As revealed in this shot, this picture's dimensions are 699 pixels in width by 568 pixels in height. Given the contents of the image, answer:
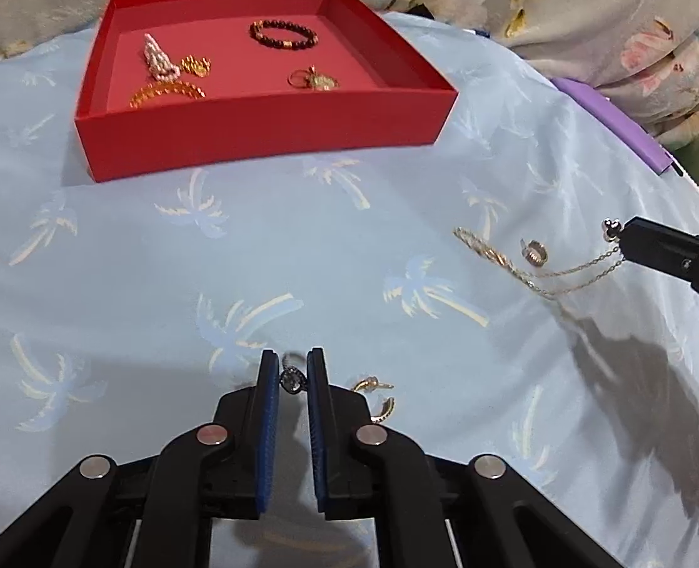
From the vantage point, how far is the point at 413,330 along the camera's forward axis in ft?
0.56

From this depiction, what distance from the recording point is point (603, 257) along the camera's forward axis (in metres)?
0.24

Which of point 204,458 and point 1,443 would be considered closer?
point 204,458

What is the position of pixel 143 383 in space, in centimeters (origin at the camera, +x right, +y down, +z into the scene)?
(-7.6, 3.9, 12.6)

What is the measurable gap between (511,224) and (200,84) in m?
0.25

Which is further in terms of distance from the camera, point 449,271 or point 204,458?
point 449,271

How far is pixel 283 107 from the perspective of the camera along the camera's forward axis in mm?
195

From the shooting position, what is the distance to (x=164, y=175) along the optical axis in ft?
0.65

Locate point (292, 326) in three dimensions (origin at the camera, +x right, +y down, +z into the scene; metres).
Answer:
(-0.023, 0.018, 0.157)

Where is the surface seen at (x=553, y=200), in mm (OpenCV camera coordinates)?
(164, -62, 270)

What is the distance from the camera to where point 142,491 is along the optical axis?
64mm

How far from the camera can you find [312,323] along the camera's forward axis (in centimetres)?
16.1

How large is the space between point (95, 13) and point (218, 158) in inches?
13.94

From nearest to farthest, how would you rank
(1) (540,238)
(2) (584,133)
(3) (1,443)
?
(3) (1,443)
(1) (540,238)
(2) (584,133)

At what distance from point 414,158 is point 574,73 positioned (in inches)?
22.13

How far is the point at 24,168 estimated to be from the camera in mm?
176

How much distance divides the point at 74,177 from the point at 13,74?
21.5 centimetres

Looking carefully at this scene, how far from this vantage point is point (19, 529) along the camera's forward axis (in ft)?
0.13

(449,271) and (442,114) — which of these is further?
(442,114)

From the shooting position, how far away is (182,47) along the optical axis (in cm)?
27.9

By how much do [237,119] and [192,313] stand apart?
0.364 ft

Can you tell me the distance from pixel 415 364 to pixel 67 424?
0.463 ft

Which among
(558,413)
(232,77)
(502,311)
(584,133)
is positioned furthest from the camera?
(584,133)
